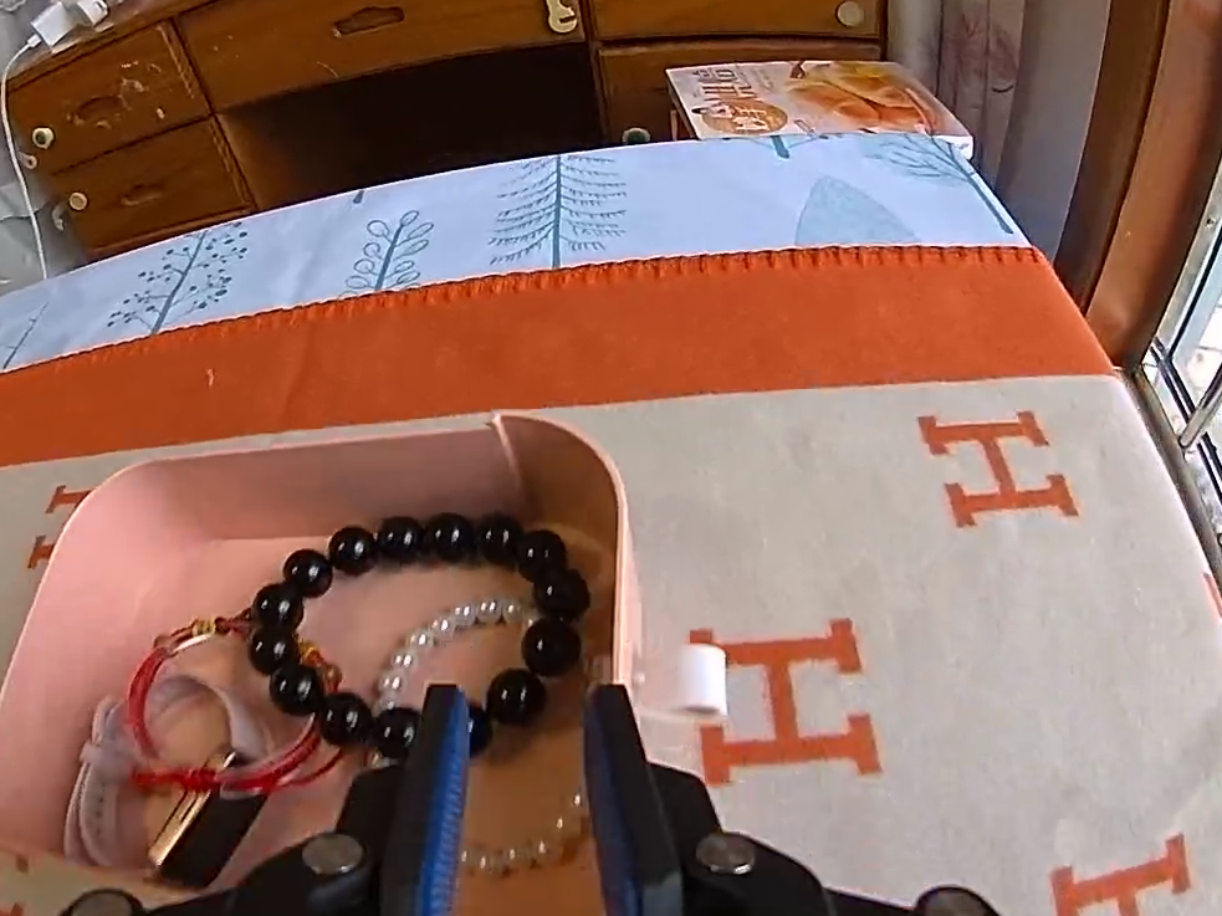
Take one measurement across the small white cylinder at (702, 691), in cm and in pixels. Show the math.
True span ≈ 1.7 cm
Endpoints: (702, 643), (702, 719)
Span in the image = 719 − 643 = 76 px
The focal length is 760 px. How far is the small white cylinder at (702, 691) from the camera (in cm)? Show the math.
Distance from the camera = focal length × true span / span in the image = 760 × 1.7 / 76 = 17.0 cm
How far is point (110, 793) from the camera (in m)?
0.192
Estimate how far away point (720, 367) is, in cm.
25.8
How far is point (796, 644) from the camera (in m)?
0.195
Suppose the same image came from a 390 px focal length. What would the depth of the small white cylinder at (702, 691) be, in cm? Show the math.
Distance from the camera = focal length × true span / span in the image = 390 × 1.7 / 76 = 8.7 cm
